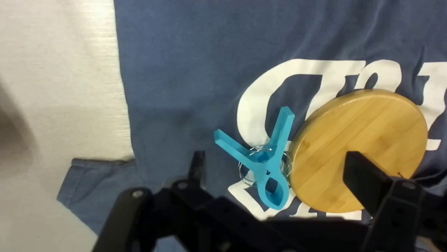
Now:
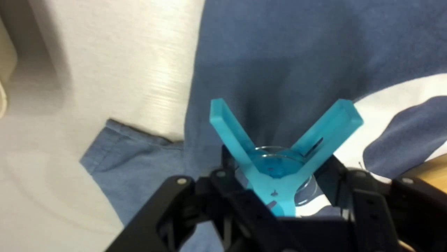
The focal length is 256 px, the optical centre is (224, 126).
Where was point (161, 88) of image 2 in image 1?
[106, 124]
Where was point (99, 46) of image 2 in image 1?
[51, 108]
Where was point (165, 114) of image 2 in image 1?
[115, 142]
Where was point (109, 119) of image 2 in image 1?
[74, 158]
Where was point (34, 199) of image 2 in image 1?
[25, 251]
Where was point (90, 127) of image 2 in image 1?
[59, 171]
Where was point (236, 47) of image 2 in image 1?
[147, 83]
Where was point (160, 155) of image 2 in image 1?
[121, 175]
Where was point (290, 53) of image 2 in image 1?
[182, 77]
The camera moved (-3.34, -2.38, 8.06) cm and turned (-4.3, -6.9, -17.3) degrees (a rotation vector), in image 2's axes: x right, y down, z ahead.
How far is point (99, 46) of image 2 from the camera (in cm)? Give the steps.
Match in image 1: (51, 108)
Lens distortion: small
Corrected for the turn = (51, 108) rotated by (4.3, 6.9, 17.3) degrees = (105, 47)
Disparity in x = 105 - 99 = 6 px, too small to triangulate
Depth by eye: about 17.8 cm
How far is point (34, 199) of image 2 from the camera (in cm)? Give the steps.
Match in image 1: (25, 251)
Lens distortion: small
Corrected for the turn = (25, 251) rotated by (4.3, 6.9, 17.3) degrees = (52, 166)
Disparity in y = 166 - 199 = -33 px
Pixels from centre = 166 - 126 = 40 px
Depth = (focal length * move down - pixels from centre * move ahead) / disparity = (256 * (-2.38) - 40 * 8.06) / (-33) = (-609.28 - 322.4) / (-33) = -931.68 / (-33) = 28.2 cm
